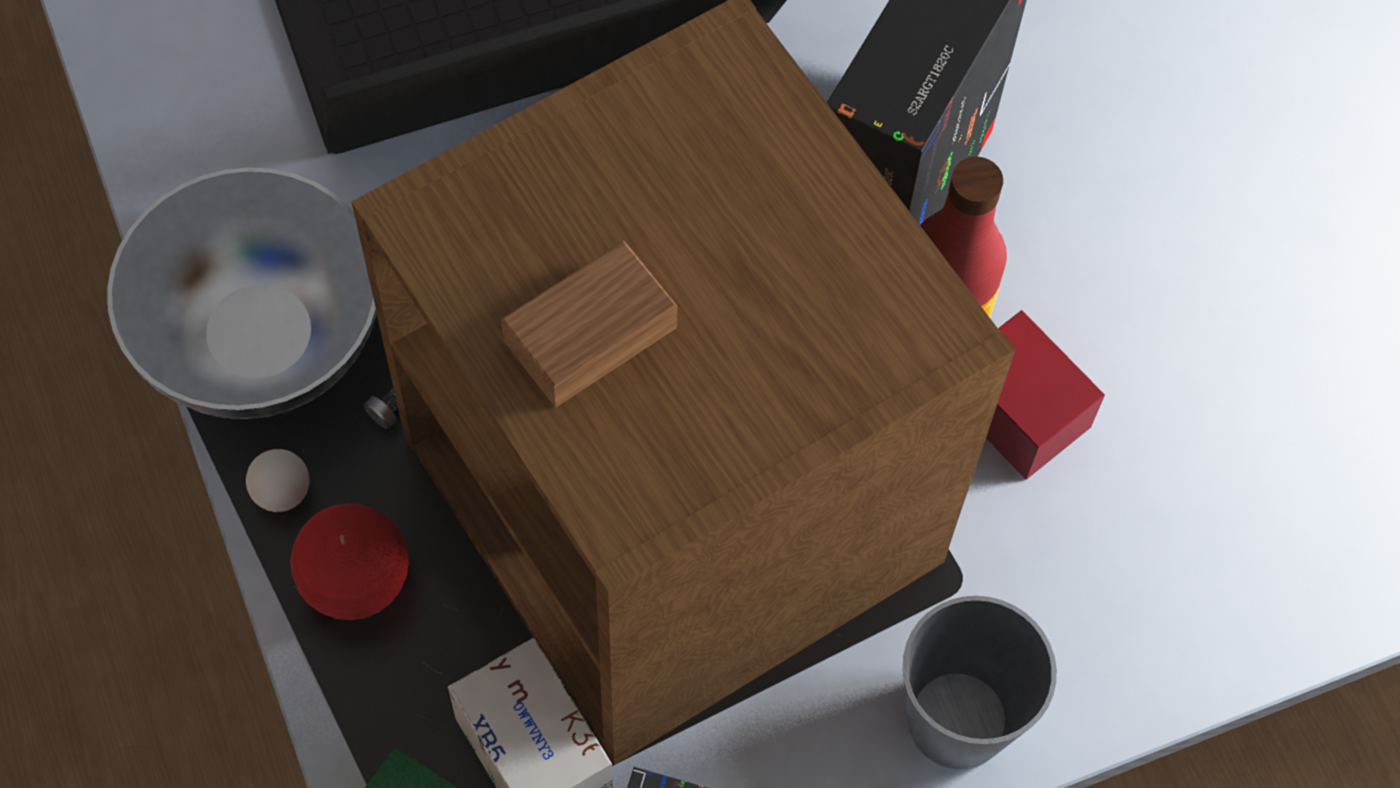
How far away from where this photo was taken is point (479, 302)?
126.0 centimetres

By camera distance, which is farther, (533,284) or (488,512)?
(488,512)

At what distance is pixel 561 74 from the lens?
5.376 ft

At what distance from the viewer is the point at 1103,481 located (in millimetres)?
1576

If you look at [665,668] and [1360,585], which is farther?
[1360,585]

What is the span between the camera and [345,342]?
1.582 meters

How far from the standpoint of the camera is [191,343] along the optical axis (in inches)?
62.75

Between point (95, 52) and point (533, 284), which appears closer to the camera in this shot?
point (533, 284)

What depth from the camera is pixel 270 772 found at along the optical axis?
2.196 metres

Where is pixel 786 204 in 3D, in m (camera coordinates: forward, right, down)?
(1.288, 0.046, -0.101)

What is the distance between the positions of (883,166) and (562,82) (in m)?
0.307

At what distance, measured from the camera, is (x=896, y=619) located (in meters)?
1.534

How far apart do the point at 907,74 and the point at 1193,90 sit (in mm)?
340

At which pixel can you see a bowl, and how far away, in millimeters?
(242, 293), 1612 millimeters

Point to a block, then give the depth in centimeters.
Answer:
(589, 323), 122.5 centimeters

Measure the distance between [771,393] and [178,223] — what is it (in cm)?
52.4

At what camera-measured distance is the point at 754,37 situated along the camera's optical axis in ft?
4.362

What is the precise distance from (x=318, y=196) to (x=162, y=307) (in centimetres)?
12.7

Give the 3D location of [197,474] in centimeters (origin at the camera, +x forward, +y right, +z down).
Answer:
(231.2, -48.0, 7.7)
